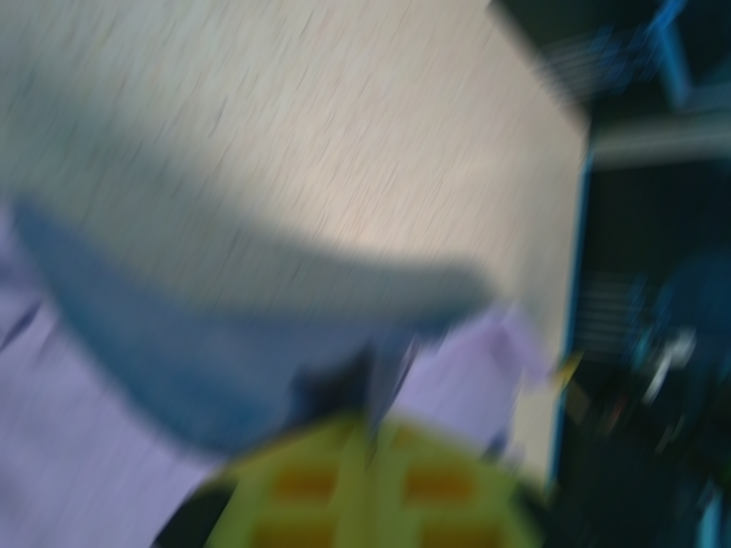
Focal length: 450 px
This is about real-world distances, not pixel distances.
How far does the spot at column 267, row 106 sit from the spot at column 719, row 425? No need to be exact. 52 cm.
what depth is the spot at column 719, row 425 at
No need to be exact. 44 cm.
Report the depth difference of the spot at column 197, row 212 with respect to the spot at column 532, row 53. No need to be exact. -33 cm.
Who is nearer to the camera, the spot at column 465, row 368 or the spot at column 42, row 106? The spot at column 42, row 106.
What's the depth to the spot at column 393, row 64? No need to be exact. 40 cm.
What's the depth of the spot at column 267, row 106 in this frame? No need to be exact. 30 cm.
